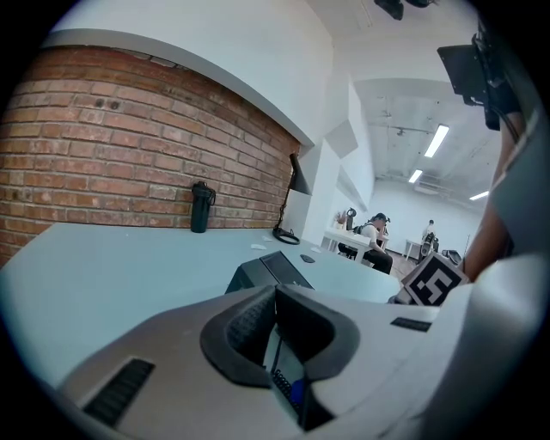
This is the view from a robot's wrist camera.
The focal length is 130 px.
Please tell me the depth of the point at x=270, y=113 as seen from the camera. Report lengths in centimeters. Roughly 57.9 cm.
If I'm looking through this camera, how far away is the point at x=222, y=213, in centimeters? That's 63.6 cm.
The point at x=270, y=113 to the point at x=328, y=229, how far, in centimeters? Around 138.6 cm.
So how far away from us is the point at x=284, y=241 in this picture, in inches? Approximately 26.8 in.
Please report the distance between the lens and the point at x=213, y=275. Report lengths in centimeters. Close to 28.6 cm.
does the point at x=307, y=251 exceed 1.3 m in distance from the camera No
